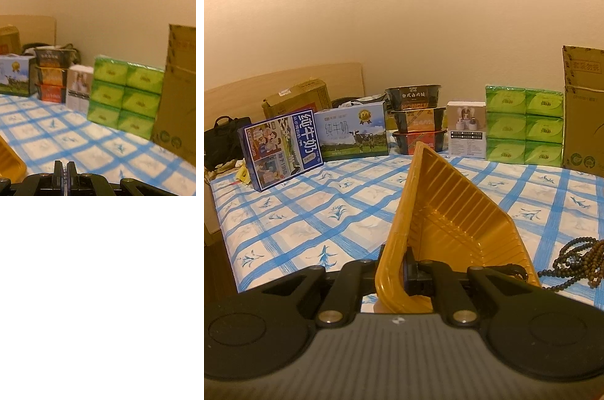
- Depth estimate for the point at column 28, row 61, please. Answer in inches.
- Roughly 34.6 in from the viewpoint.
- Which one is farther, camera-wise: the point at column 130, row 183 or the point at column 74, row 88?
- The point at column 74, row 88, it's more distant.
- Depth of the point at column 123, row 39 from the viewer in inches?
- I'd estimate 54.7 in.
